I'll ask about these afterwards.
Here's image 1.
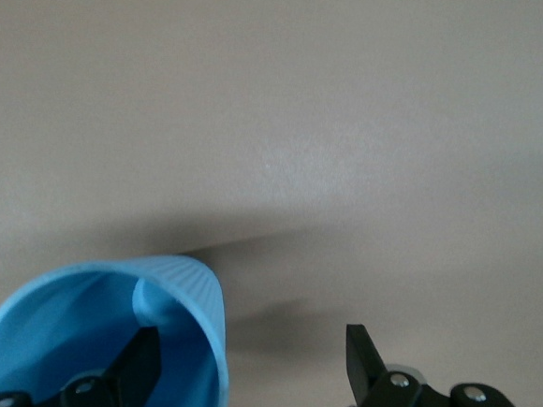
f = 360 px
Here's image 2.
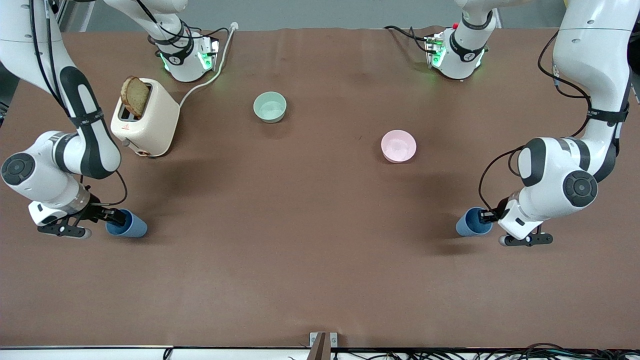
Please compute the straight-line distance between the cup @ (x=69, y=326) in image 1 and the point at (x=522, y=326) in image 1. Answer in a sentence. The point at (x=522, y=326) in image 1 lies at a distance from the cup @ (x=69, y=326) in image 1 of about 256 mm.
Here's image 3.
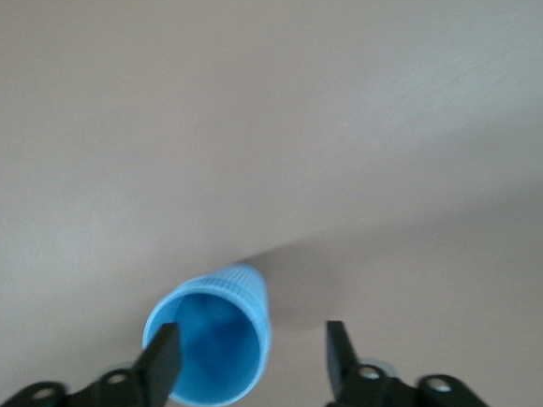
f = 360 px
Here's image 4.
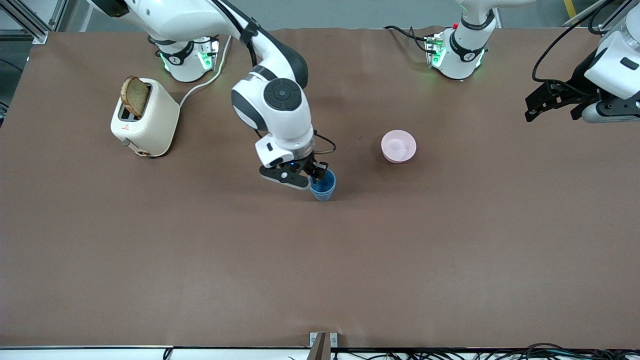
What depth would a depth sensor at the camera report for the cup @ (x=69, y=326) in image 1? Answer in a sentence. The cup @ (x=69, y=326) in image 1 appears at a camera distance of 163 mm.
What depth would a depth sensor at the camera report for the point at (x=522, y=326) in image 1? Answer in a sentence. Seen from the camera, the point at (x=522, y=326) in image 1 lies at a depth of 222 mm.
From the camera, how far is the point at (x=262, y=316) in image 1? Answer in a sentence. By my estimate, the point at (x=262, y=316) in image 1 is 219 mm from the camera.
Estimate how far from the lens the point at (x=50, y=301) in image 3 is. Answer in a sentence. The depth of the point at (x=50, y=301) in image 3 is 382 mm.
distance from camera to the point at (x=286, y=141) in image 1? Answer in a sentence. The distance between the lens and the point at (x=286, y=141) in image 1 is 217 mm.
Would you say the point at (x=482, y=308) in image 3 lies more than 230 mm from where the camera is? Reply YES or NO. YES.
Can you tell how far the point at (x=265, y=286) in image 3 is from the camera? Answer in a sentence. The point at (x=265, y=286) in image 3 is at a depth of 359 mm.
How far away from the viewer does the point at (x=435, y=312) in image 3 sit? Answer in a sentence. The point at (x=435, y=312) in image 3 lies at roughly 346 mm from the camera.
